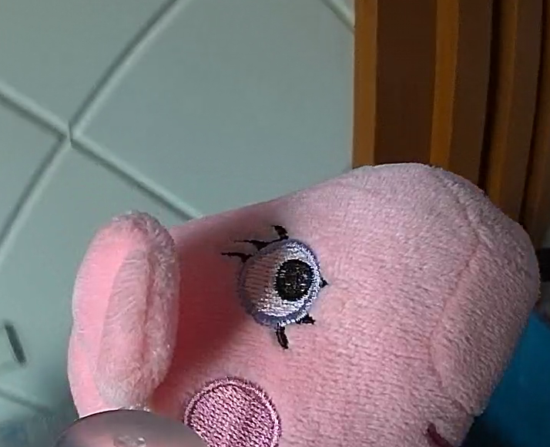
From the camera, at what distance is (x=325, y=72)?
30.18 inches

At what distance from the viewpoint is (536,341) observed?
0.386 metres

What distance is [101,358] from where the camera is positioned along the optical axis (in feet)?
0.251

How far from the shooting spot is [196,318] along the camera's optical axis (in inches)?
3.32

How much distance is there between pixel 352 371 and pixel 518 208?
0.924 metres

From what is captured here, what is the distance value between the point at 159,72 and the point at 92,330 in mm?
644

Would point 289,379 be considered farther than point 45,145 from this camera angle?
No

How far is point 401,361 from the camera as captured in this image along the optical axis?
0.077 metres

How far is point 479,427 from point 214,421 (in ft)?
1.599

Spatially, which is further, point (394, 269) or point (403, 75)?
point (403, 75)

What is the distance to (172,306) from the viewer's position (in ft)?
0.257

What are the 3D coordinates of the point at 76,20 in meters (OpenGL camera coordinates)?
(-0.268, 0.301, -0.586)

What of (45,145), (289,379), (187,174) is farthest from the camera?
(187,174)

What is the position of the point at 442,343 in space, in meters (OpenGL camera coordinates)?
(0.029, -0.020, -0.077)

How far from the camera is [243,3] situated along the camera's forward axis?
678mm

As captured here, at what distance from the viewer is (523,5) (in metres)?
0.698

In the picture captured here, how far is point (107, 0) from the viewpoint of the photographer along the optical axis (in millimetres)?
594

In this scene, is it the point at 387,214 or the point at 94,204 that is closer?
the point at 387,214

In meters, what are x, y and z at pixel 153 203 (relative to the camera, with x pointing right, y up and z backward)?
(-0.185, 0.036, -0.723)

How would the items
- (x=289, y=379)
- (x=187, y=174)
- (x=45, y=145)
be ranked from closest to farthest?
(x=289, y=379) → (x=45, y=145) → (x=187, y=174)

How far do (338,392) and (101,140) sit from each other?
656mm

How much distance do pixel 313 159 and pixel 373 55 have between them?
213 mm

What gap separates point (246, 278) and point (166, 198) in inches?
26.11
